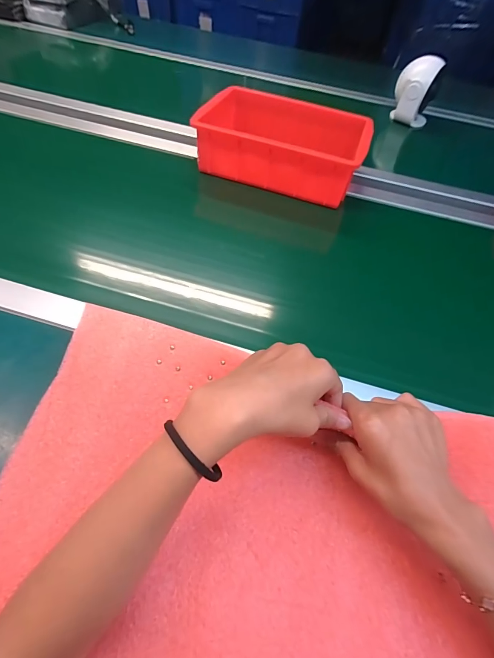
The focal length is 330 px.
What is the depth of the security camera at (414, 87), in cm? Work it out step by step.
Endpoints: (429, 54), (405, 125)
Physical span ≈ 19.2 cm
Apparent span = sqrt((429 - 405)^2 + (125 - 54)^2) = 75 px
Distance from the camera = focal length * physical span / apparent span = 330 * 19.2 / 75 = 84.5 cm
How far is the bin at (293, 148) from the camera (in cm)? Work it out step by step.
Endpoints: (190, 118), (361, 165)
Physical span ≈ 34.3 cm
Apparent span = sqrt((361 - 190)^2 + (165 - 118)^2) = 177 px
Distance from the camera = focal length * physical span / apparent span = 330 * 34.3 / 177 = 63.9 cm
